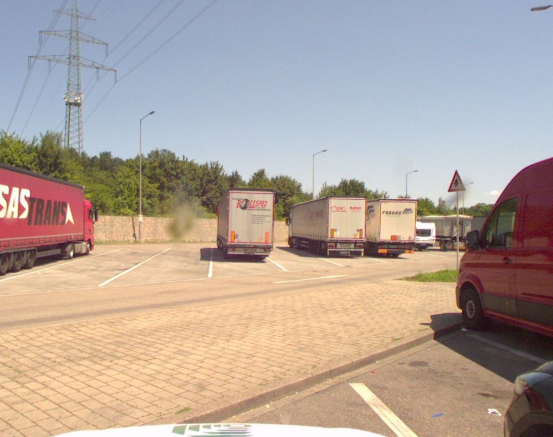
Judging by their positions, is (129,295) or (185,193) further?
(185,193)

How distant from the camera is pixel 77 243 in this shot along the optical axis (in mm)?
26279

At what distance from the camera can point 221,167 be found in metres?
62.9

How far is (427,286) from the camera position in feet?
46.6

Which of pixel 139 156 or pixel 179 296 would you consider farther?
pixel 139 156

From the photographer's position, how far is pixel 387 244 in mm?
37864

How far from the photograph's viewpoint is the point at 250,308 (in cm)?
935

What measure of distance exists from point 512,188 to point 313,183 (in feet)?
206

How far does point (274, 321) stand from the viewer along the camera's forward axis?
8125mm

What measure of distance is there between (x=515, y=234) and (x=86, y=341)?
603 cm

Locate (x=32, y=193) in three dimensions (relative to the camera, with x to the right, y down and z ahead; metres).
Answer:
(-10.24, -1.03, 19.27)

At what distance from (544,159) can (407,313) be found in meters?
3.65

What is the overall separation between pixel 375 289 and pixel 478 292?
4.90 m

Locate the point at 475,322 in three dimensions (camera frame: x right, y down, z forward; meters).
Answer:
(3.10, 1.67, 8.43)

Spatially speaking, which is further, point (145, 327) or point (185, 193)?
point (185, 193)

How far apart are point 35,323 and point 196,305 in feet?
9.87

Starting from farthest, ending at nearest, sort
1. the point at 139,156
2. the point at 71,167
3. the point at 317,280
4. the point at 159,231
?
the point at 139,156 > the point at 159,231 > the point at 71,167 > the point at 317,280

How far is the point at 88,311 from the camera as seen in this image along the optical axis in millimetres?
9367

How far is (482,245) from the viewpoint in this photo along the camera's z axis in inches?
326

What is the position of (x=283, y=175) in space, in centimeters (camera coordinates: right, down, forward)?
(38, -639, 7572)

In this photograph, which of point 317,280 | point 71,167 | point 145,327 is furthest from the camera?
point 71,167

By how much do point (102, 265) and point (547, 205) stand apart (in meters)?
19.2

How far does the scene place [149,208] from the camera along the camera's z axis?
5108 cm
